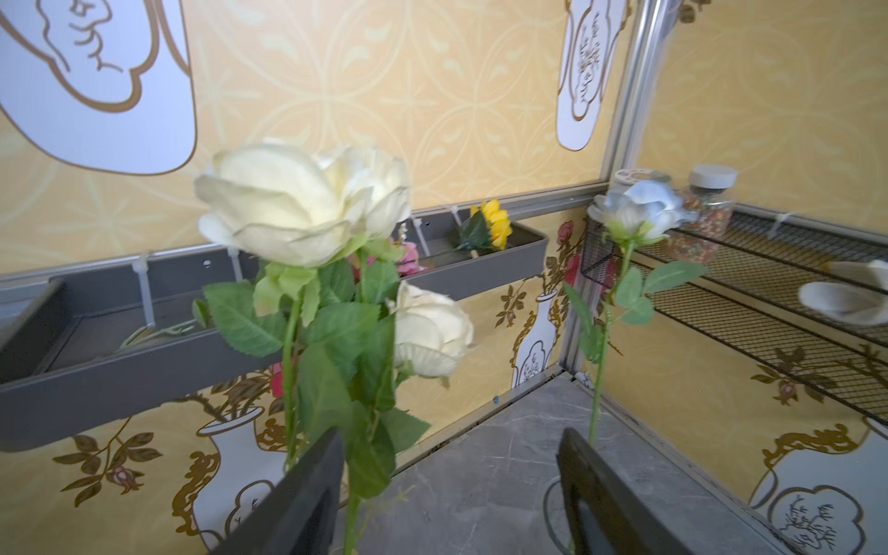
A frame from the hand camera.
The real width of the cream rose at 433,328 is roughly 2.2 inches.
The camera's distance to the cream rose at 433,328 comes out to 7.9 inches.
